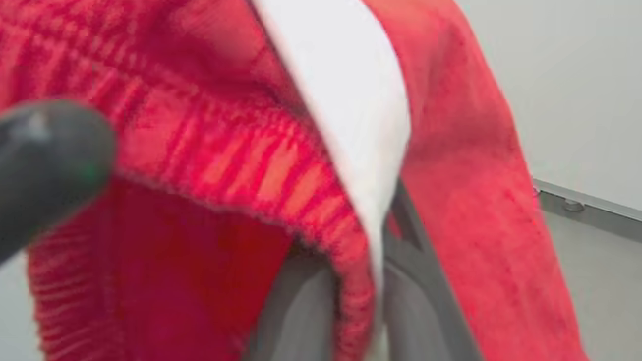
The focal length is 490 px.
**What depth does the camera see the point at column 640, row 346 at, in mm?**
roughly 647 millimetres

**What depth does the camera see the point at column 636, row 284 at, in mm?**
roughly 727 millimetres

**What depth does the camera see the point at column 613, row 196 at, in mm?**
roughly 742 millimetres

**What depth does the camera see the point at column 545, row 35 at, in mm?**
roughly 693 millimetres

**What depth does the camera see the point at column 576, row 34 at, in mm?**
roughly 657 millimetres

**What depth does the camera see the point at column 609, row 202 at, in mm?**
roughly 753 millimetres

